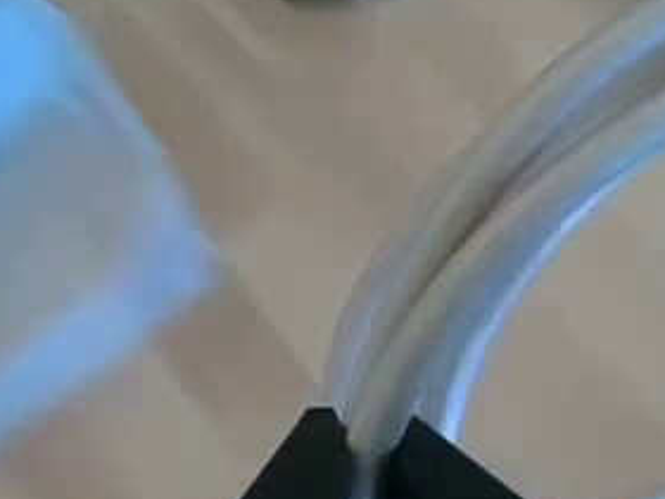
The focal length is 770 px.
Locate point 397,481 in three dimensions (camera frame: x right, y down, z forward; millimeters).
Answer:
(7, 26, 86)

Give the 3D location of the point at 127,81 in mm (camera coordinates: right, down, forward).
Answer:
(-113, -91, 424)

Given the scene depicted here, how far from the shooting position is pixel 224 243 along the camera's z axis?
0.374m

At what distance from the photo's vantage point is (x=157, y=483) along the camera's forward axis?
0.334 meters

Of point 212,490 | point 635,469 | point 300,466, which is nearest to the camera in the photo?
point 300,466

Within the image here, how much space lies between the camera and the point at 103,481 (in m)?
0.339

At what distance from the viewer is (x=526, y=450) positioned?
0.312 meters

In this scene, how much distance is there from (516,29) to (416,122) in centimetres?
6.7

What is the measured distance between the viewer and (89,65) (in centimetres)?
43.3

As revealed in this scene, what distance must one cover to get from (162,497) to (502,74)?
9.94 inches

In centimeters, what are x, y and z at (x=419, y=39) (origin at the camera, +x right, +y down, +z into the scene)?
(4.3, -10.4, 39.8)

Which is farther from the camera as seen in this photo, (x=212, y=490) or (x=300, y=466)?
(x=212, y=490)

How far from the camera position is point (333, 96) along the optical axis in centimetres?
39.6

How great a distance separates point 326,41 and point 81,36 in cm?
14.4

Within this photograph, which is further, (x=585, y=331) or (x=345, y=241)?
(x=345, y=241)

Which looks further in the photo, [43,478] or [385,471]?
[43,478]

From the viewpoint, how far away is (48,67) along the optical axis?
0.423 meters

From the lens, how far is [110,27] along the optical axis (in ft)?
1.449

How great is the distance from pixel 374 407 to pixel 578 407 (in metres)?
0.244

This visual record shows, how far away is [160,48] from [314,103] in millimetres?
99

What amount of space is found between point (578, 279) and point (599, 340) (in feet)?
0.093

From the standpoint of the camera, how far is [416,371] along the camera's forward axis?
0.314ft

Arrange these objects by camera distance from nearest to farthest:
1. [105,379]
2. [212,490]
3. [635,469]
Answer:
[635,469], [212,490], [105,379]
